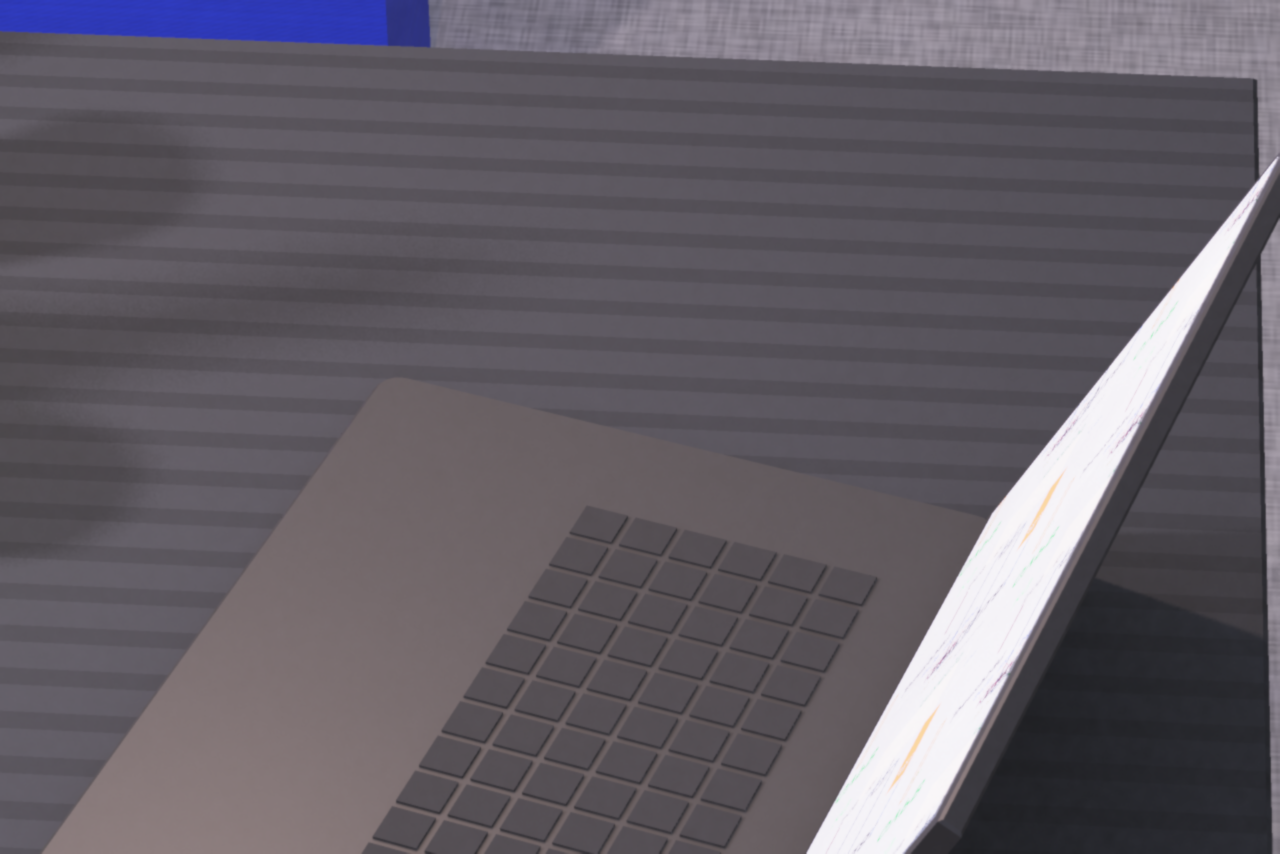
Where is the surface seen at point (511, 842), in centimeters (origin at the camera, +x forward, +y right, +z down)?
(166.8, -4.3, 13.8)

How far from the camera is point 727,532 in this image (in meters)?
1.79

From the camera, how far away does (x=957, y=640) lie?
1.63m

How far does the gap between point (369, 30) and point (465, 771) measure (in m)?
1.70

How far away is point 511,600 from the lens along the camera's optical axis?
176.7 cm

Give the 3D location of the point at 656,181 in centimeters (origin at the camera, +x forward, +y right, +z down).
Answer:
(198.6, 0.7, -9.7)

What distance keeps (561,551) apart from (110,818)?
7.97 inches

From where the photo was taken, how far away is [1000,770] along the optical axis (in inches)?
67.39

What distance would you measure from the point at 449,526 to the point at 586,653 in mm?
86

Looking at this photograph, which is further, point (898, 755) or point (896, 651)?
point (896, 651)

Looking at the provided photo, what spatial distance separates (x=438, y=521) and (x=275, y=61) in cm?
32.2

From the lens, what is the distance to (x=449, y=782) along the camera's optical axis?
169.1 cm

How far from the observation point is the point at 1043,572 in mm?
1525

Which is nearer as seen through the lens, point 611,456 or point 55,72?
point 611,456

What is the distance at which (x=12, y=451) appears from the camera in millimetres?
1856

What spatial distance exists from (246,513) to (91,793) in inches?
6.64

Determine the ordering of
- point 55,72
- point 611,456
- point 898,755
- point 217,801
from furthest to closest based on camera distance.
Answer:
point 55,72
point 611,456
point 217,801
point 898,755

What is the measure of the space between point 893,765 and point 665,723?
15.5 centimetres

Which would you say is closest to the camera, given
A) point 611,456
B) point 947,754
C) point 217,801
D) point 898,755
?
point 947,754

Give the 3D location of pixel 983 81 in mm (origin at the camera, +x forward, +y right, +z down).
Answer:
(2038, 140, -140)

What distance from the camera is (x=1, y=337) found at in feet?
6.27

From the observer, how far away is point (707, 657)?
174.0 cm
